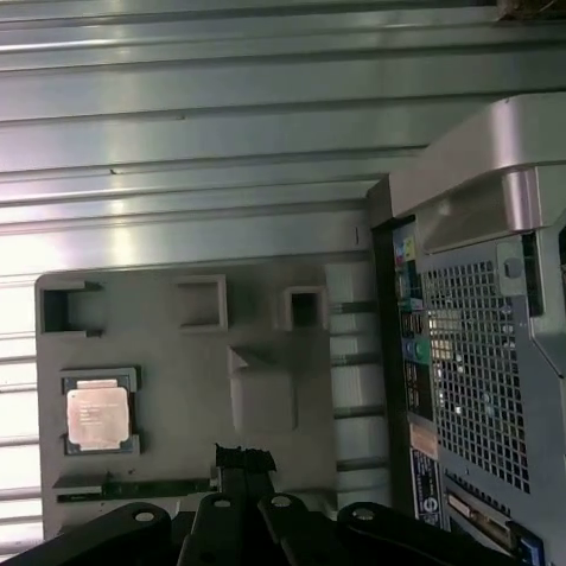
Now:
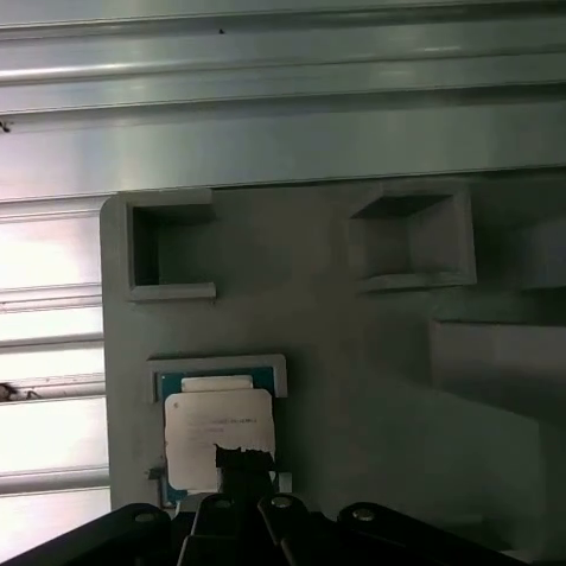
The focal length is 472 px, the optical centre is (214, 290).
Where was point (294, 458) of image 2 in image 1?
[146, 428]
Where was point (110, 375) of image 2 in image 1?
[40, 379]
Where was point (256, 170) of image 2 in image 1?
[127, 258]
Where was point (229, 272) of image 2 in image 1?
[108, 319]
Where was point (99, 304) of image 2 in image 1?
[34, 337]
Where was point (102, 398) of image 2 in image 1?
[35, 392]
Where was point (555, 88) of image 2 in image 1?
[312, 204]
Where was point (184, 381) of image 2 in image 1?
[78, 383]
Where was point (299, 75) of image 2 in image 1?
[154, 199]
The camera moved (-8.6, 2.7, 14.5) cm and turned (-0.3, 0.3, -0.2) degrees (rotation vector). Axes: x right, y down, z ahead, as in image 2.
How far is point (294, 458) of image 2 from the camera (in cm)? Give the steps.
Same point in image 1: (146, 428)
Lens distortion: small
Without the rotation = (146, 428) rotated by (0.3, -0.3, 0.2) degrees = (143, 425)
Shift in x = 143 - 294 = -151 px
Pixels from centre = 143 - 214 = -71 px
Depth = (focal length · move right - pixels from centre · move ahead) / shift = (472 · (-8.6) - (-71) · 14.5) / (-151) = (-4059.2 - (-1029.5)) / (-151) = -3029.7 / (-151) = 20.1 cm
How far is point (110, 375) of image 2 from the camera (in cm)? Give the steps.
Same point in image 1: (40, 379)
Lens distortion: small
Without the rotation = (40, 379) rotated by (0.3, -0.3, 0.2) degrees = (37, 376)
Shift in x = 37 - 110 = -73 px
Pixels from centre = 37 - 214 = -177 px
Depth = (focal length · move right - pixels from centre · move ahead) / shift = (472 · (-8.6) - (-177) · 14.5) / (-73) = (-4059.2 - (-2566.5)) / (-73) = -1492.7 / (-73) = 20.4 cm
